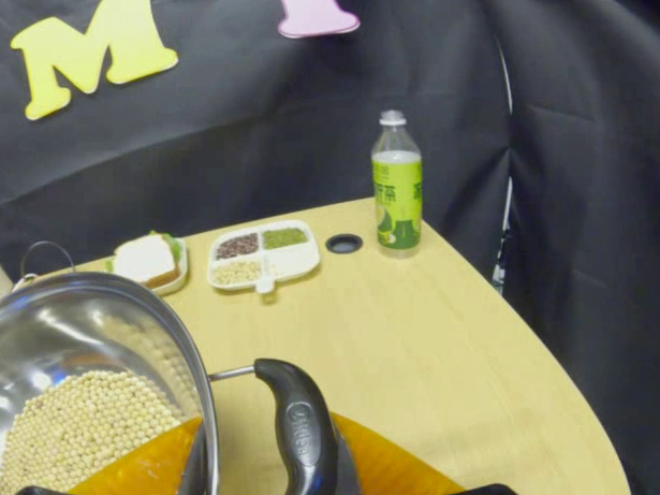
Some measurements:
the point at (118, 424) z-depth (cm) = 15.6
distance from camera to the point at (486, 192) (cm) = 80.6
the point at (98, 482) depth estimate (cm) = 6.1
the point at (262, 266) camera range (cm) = 46.7
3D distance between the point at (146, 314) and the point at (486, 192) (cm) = 83.5
